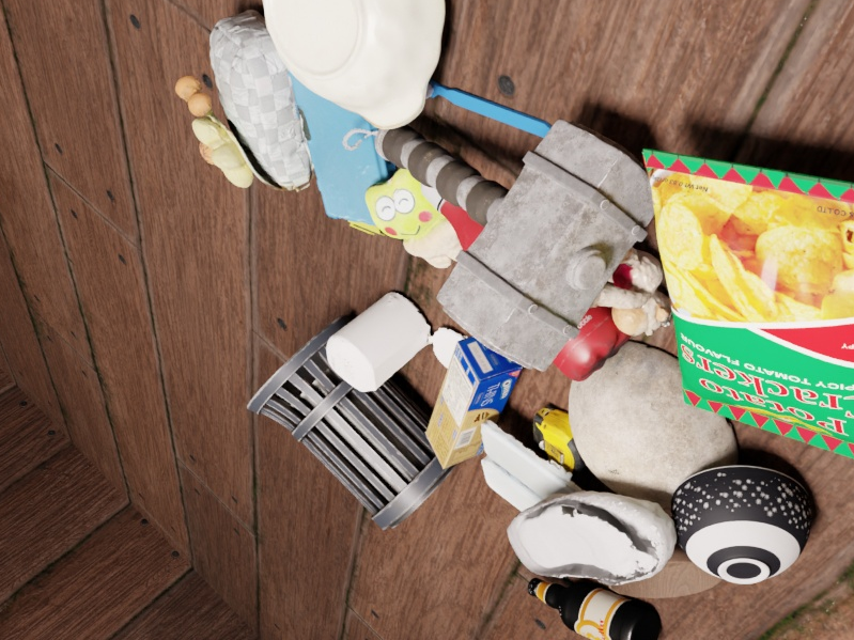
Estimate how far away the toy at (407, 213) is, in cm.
97.0
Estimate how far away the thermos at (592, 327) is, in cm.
88.5
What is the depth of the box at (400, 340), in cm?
109.8
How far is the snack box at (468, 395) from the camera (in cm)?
108.2
